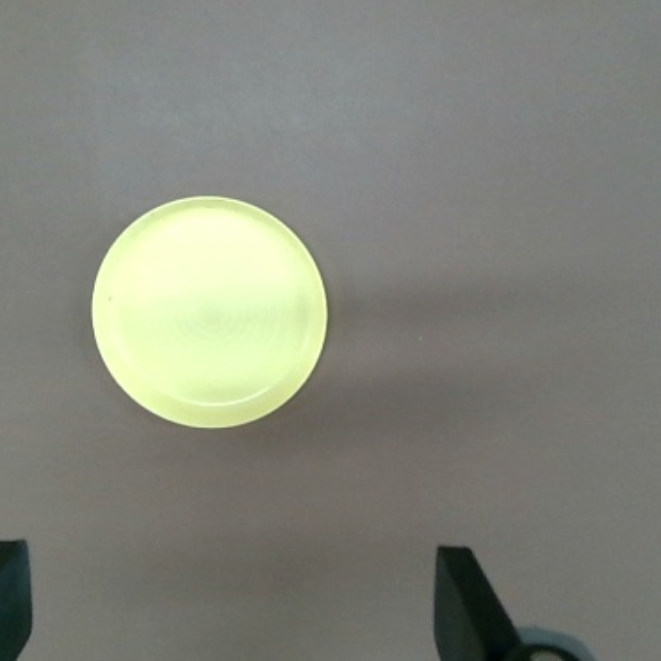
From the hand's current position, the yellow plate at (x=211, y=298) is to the left.
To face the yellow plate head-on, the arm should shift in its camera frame up.
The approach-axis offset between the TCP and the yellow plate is 39.7 centimetres.
